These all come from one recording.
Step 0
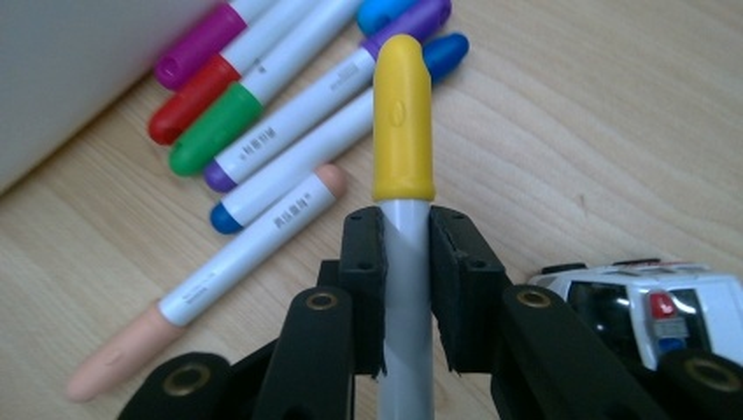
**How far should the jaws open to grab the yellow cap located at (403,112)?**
Maybe 1.4 centimetres.

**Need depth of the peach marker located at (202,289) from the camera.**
Roughly 14.5 centimetres from the viewpoint.

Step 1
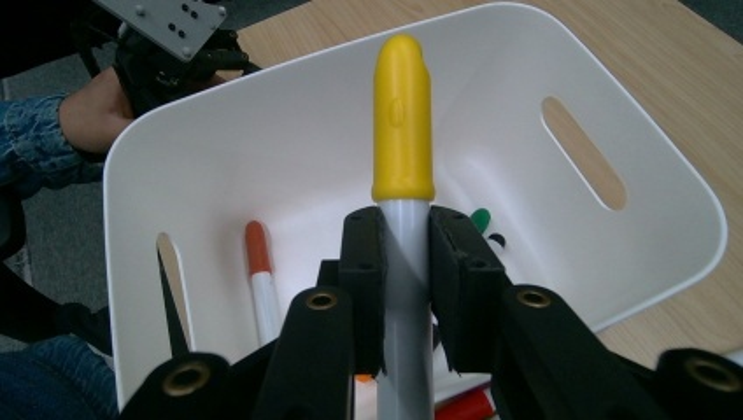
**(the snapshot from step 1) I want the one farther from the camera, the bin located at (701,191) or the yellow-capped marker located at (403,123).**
That's the bin.

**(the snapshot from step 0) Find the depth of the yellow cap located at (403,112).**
The depth is 9.7 centimetres.

